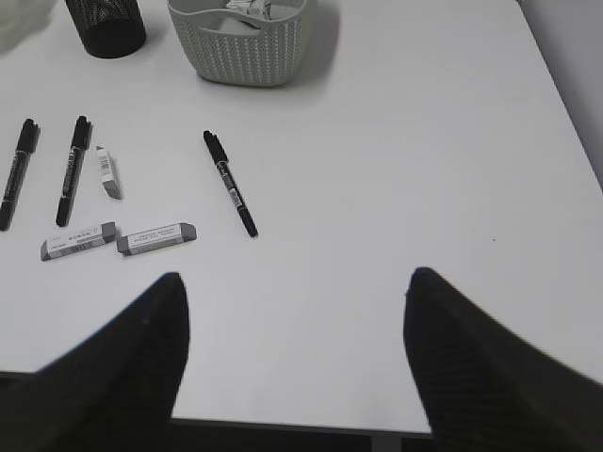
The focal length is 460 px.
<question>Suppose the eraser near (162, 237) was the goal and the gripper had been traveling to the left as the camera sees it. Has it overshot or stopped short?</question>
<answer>stopped short</answer>
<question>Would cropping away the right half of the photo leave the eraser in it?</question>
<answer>yes</answer>
